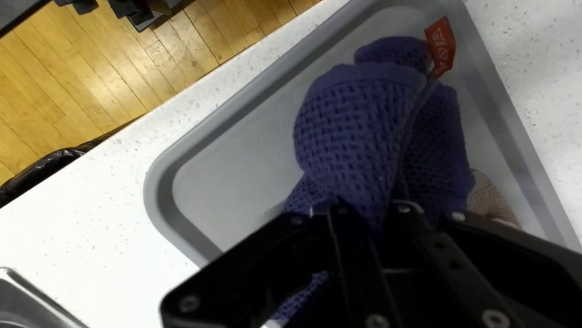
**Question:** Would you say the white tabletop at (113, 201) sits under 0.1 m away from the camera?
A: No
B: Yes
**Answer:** A

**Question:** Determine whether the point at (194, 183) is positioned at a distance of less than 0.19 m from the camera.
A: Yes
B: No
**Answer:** B

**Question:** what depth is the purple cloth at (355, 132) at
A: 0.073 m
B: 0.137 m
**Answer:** B

